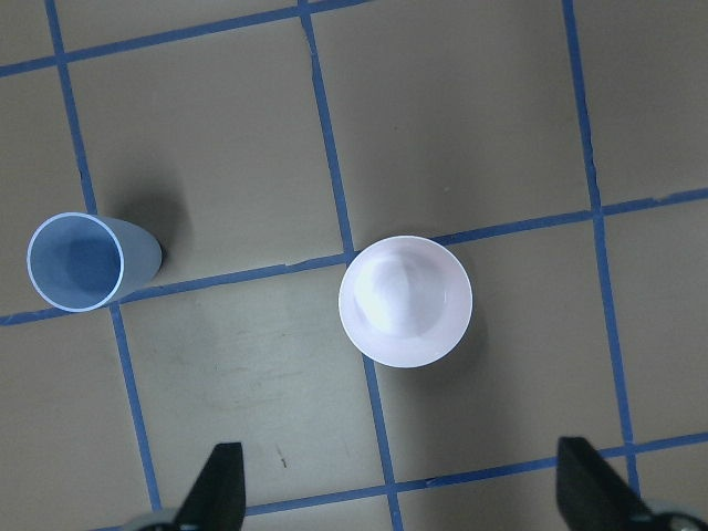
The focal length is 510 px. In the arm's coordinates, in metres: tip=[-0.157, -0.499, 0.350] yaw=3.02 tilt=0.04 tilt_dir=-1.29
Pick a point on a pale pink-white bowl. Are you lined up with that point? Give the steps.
Pale pink-white bowl: at (406, 299)
Spot straight below the gripper: (377, 298)
Error right in the image ≈ 0.028 m
Error up in the image ≈ -0.001 m
Image right, in the arm's axes = (cos(yaw), sin(yaw)) = (cos(3.02), sin(3.02)) = (-0.993, 0.121)
Image up, in the arm's axes = (-sin(yaw), cos(yaw)) = (-0.121, -0.993)
Move = error right × image right + error up × image up = 0.028 × (-0.993, 0.121) + (-0.001) × (-0.121, -0.993) = (-0.028, 0.004) m
New position = tip + move = (-0.157, -0.499) + (-0.028, 0.004) = (-0.185, -0.495) m
Length of the move = √((-0.028)² + 0.004²) = 0.028 m
Lined up (within 0.02 m)? 0.028 ≥ 0.02, so no
